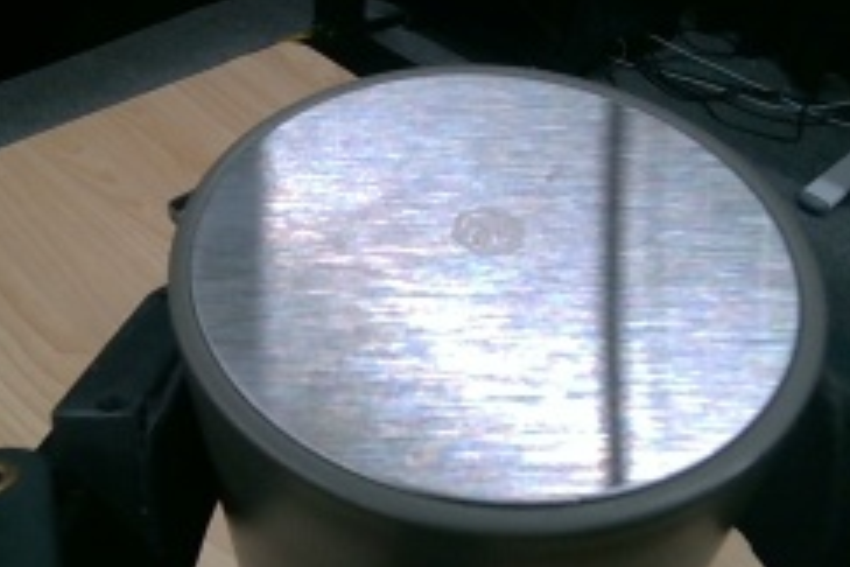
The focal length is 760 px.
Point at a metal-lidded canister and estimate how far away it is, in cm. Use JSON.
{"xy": [501, 316], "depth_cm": 6.6}
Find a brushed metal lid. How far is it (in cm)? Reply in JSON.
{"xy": [484, 267], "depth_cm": 7.0}
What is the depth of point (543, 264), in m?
0.070
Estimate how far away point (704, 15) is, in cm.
213.9
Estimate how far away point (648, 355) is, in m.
0.064
